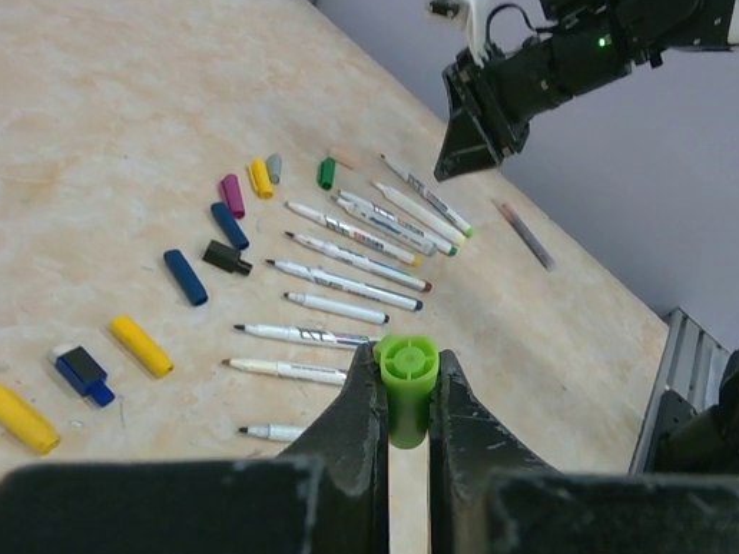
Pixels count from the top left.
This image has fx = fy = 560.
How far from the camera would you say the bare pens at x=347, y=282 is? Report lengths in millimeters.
444 mm

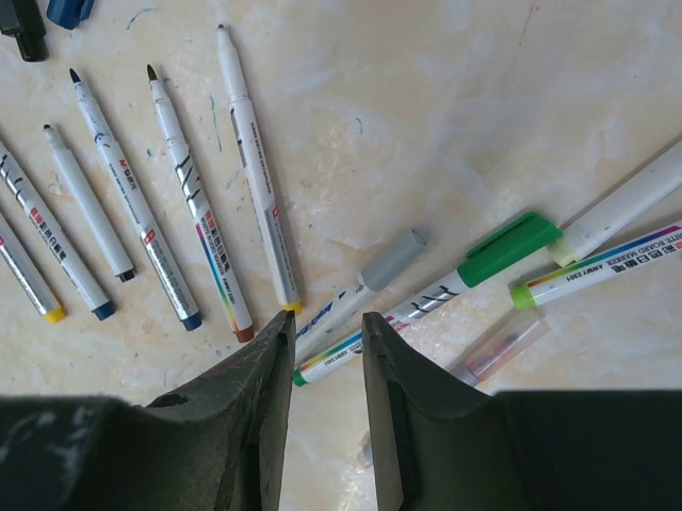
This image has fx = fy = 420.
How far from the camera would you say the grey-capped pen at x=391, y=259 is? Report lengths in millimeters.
184 mm

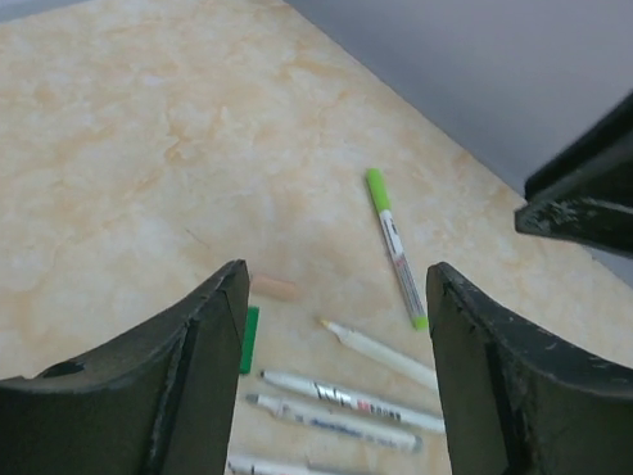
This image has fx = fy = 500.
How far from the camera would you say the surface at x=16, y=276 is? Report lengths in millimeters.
300 mm

